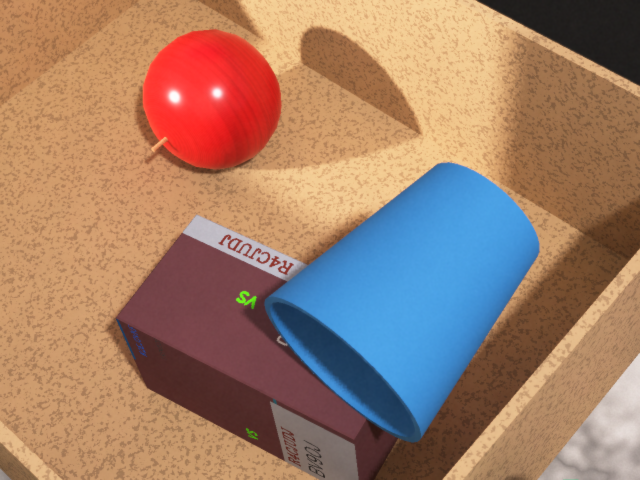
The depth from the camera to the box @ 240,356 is 47.3 cm.
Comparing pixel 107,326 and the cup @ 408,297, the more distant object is pixel 107,326.
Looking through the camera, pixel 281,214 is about 60.5 cm away.
